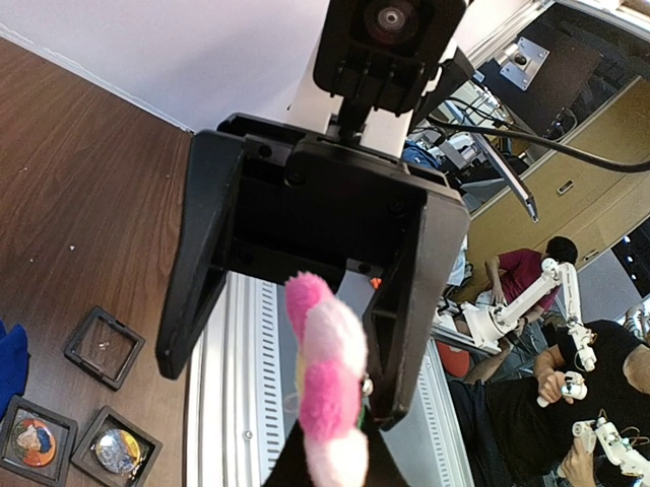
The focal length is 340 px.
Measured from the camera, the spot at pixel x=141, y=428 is 28.2 cm away.
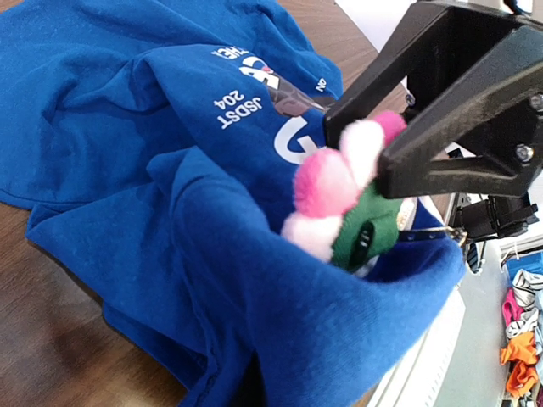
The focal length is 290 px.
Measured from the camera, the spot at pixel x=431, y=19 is 8.2 cm away.
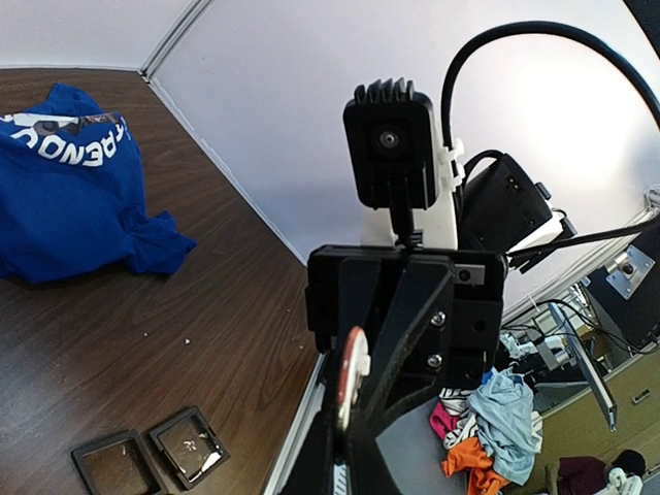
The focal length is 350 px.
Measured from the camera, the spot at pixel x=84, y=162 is 29.5 cm away.
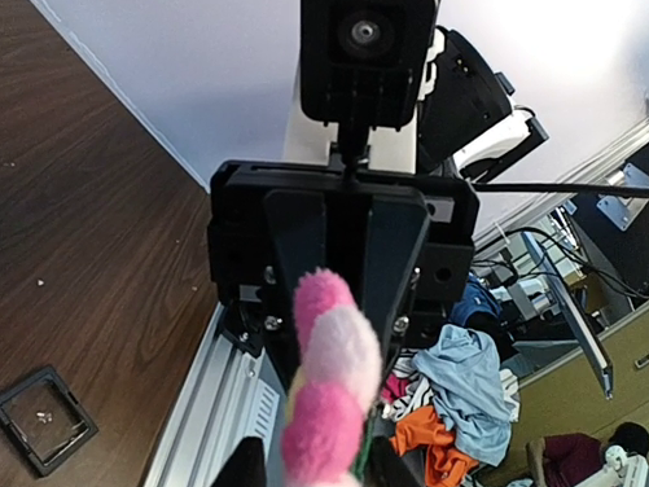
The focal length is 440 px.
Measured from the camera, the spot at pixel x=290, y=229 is 13.4 cm away.
